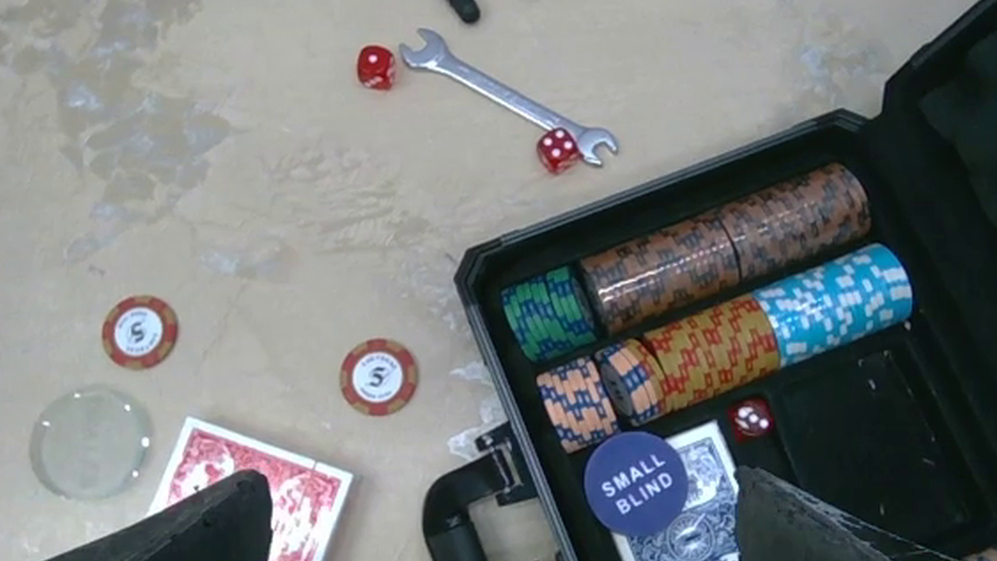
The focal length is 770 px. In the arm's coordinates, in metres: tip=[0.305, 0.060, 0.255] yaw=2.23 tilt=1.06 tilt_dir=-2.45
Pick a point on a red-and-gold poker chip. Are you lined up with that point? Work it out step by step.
Red-and-gold poker chip: at (140, 328)
Spot straight below the gripper: (536, 528)
Error right in the image ≈ -0.209 m
Error up in the image ≈ 0.104 m
Image right, in the arm's axes = (cos(yaw), sin(yaw)) = (cos(2.23), sin(2.23)) = (-0.612, 0.790)
Image up, in the arm's axes = (-sin(yaw), cos(yaw)) = (-0.790, -0.612)
Move = error right · image right + error up · image up = -0.209 · (-0.612, 0.790) + 0.104 · (-0.790, -0.612) = (0.046, -0.229) m
New position = tip + move = (0.305, 0.060) + (0.046, -0.229) = (0.351, -0.169) m
Distance to move = √(0.046² + (-0.229)²) = 0.234 m
Lined up (within 0.02 m)? 0.234 ≥ 0.02, so no
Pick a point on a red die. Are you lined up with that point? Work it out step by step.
Red die: at (374, 59)
Spot straight below the gripper: (536, 528)
Error right in the image ≈ -0.085 m
Error up in the image ≈ 0.249 m
Image right, in the arm's axes = (cos(yaw), sin(yaw)) = (cos(2.23), sin(2.23)) = (-0.612, 0.790)
Image up, in the arm's axes = (-sin(yaw), cos(yaw)) = (-0.790, -0.612)
Move = error right · image right + error up · image up = -0.085 · (-0.612, 0.790) + 0.249 · (-0.790, -0.612) = (-0.145, -0.220) m
New position = tip + move = (0.305, 0.060) + (-0.145, -0.220) = (0.160, -0.160) m
Distance to move = √((-0.145)² + (-0.220)²) = 0.263 m
Lined up (within 0.02 m)? 0.263 ≥ 0.02, so no
